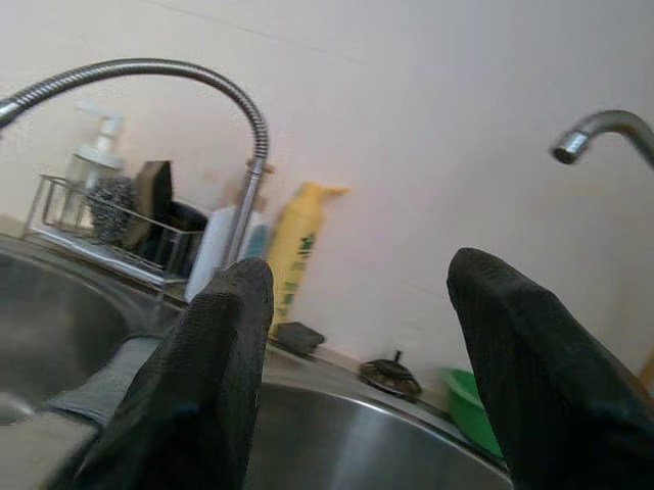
Q1. I'm trying to figure out if the spot at pixel (x=262, y=217) or the spot at pixel (x=575, y=157) is closer to the camera. Which?
A1. The spot at pixel (x=575, y=157), it seems.

Q2. Can you tell how far the spot at pixel (x=290, y=339) is from the camera? Report lengths in cm.
A2. It's roughly 49.5 cm from the lens.

Q3. Give me the range from the camera to the spot at pixel (x=25, y=94). Report lengths in cm.
A3. 33.4 cm.

